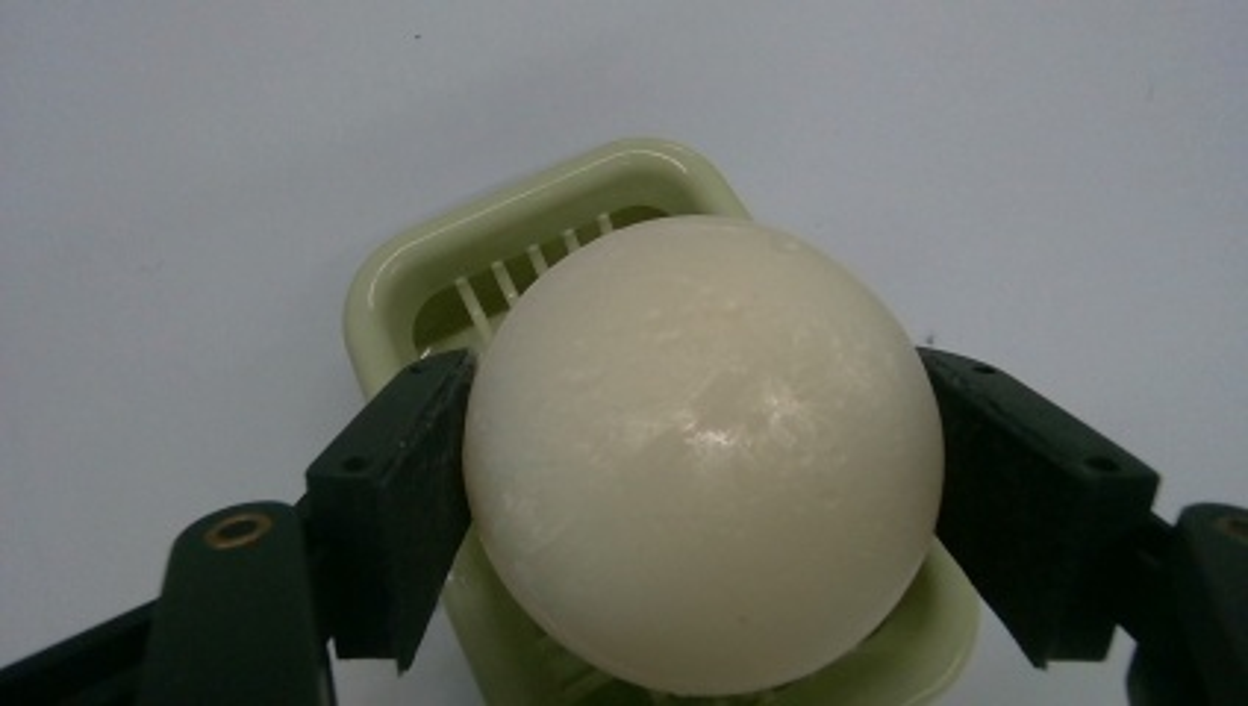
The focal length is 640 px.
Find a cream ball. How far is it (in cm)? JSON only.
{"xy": [704, 454], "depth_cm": 7.2}
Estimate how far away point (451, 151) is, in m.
0.177
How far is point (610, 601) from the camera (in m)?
0.072
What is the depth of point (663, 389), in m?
0.074
